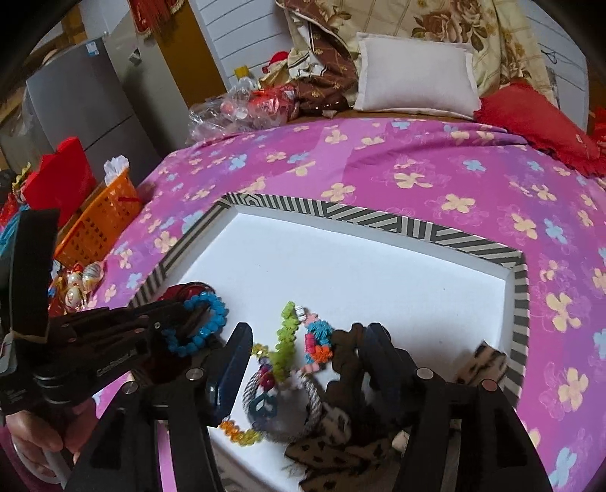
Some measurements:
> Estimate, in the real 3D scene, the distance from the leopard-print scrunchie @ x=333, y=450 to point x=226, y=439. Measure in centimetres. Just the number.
8.6
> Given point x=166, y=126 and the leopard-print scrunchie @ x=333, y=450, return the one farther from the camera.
point x=166, y=126
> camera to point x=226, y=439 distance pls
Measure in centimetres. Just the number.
13.3
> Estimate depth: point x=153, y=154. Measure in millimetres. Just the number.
1073
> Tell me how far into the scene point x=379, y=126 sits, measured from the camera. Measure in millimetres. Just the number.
377
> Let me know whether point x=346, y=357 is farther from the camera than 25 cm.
no
